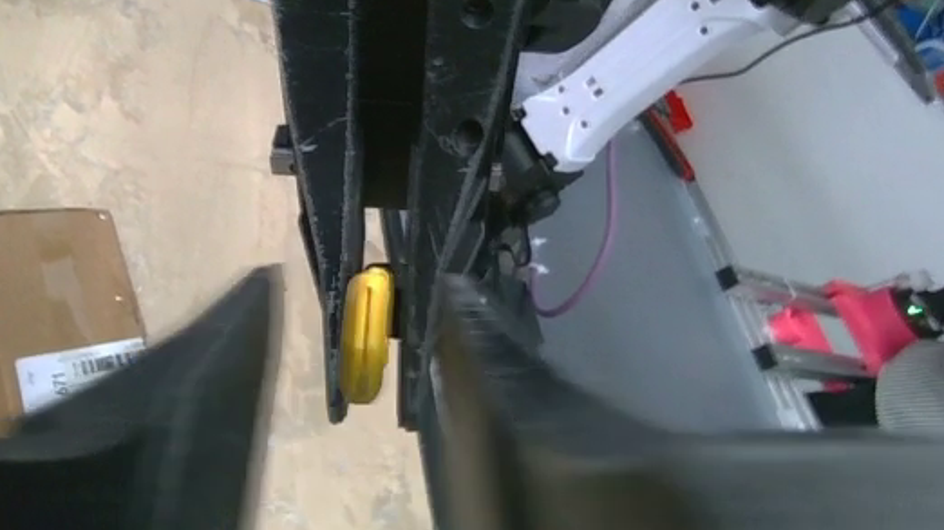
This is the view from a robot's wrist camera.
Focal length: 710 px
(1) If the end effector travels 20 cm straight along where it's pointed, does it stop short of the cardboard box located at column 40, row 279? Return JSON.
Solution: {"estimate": false}
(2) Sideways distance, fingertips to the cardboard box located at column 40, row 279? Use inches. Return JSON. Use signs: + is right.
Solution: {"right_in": -6.8}
